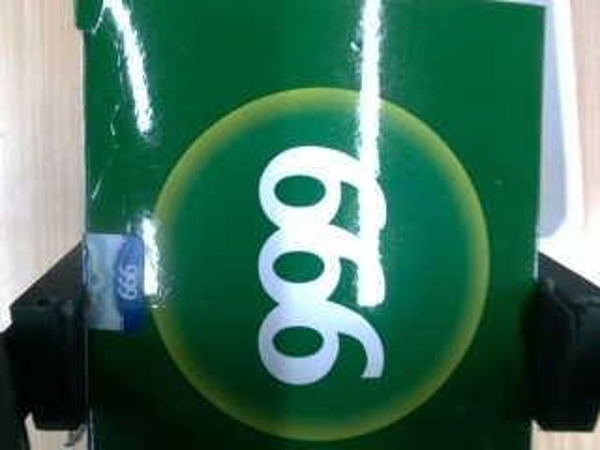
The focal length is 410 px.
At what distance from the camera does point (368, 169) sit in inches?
2.82

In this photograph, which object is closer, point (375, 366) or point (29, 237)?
point (375, 366)

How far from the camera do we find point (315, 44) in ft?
0.23

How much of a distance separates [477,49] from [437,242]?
0.03m

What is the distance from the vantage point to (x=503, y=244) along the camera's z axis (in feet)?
0.25

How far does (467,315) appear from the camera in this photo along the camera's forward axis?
0.249 ft

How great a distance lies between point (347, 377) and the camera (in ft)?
0.24

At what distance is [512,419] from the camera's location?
3.10 inches

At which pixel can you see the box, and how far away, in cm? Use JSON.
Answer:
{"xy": [315, 233], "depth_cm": 7.1}

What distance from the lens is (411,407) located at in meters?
0.07

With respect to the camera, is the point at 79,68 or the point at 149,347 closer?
the point at 149,347

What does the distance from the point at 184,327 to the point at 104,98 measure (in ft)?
0.14

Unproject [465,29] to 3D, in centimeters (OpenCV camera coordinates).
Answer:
(2.8, -3.3, 7.2)

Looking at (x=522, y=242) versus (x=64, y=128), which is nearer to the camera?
(x=522, y=242)

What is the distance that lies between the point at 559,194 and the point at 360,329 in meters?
0.35

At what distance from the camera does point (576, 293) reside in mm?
73

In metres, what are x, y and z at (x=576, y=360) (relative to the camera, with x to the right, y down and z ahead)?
(0.045, 0.022, 0.071)

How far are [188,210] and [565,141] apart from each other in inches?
14.82
